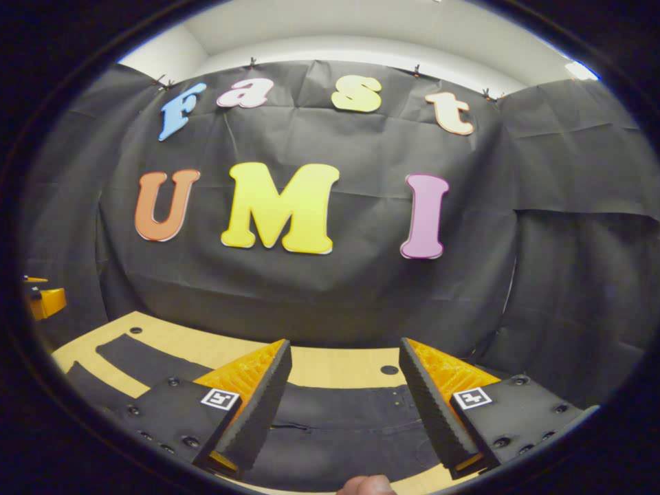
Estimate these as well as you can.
> Less than 4 cm from the camera: is that where the spot at pixel (467, 390) is?
No.
> how far is the spot at pixel (467, 390) from the spot at pixel (346, 106) in real life
Estimated: 98.7 cm.
> Is the spot at pixel (243, 137) less than 34 cm out from the lens?
No.
> Going by depth from the camera, is the spot at pixel (471, 387) the nearer one relative to the spot at pixel (346, 106)?
Yes.
> Camera distance of the spot at pixel (163, 280)?
Its depth is about 61.8 cm.
> Could you tell me how far apart the spot at pixel (471, 387) and the spot at pixel (433, 124) really are?
It comes to 105.1 cm.
> Along the viewing direction, how far away is the spot at pixel (306, 168)?
Somewhere near 68.4 cm.
> Can you measure the spot at pixel (306, 168) to the spot at pixel (243, 137)?
29.6 cm
